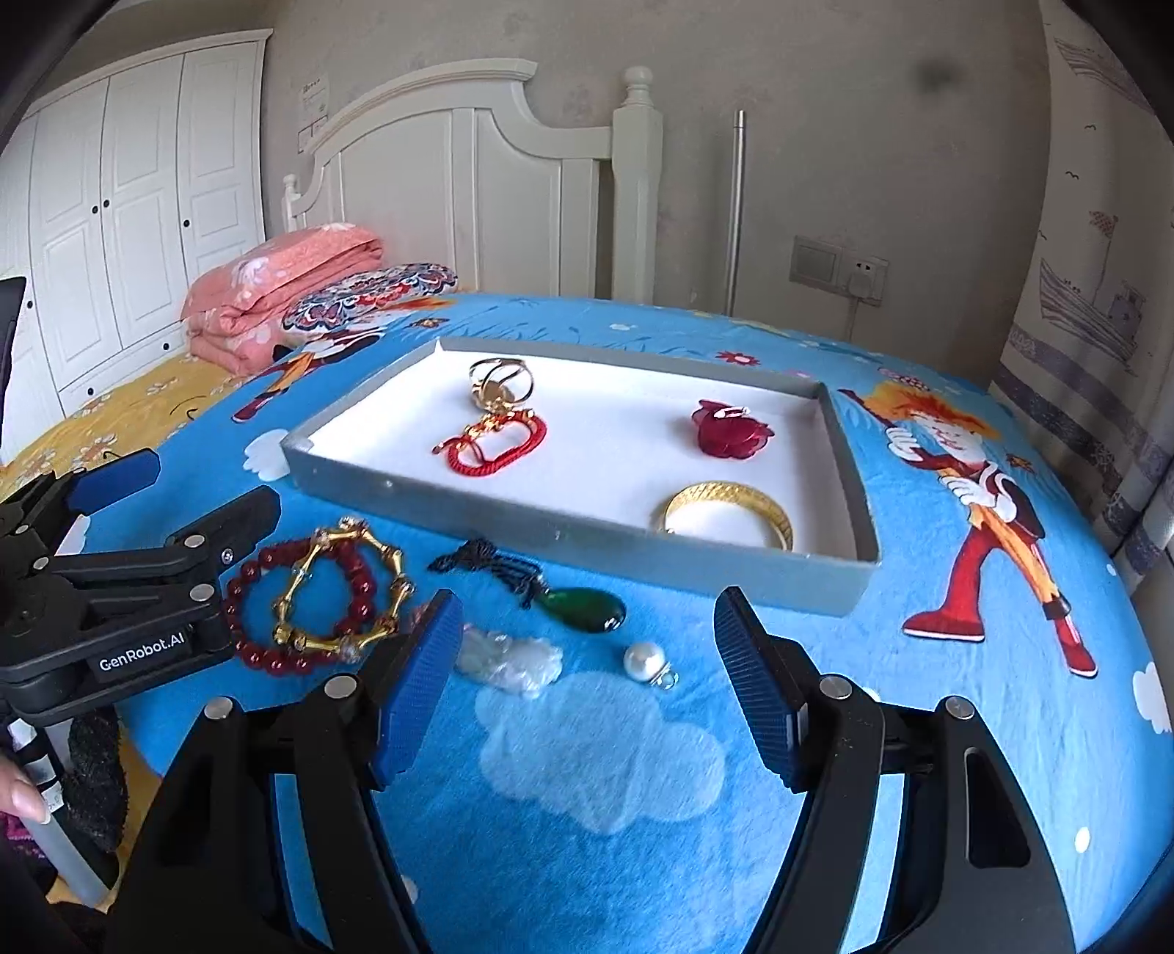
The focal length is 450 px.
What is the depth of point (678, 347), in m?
0.40
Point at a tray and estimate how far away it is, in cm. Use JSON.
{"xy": [613, 428], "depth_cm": 26.9}
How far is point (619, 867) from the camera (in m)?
0.09
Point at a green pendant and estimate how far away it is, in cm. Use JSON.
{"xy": [588, 610], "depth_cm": 16.1}
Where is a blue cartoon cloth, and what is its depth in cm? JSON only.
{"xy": [605, 813], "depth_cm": 10.6}
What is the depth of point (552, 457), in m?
0.25
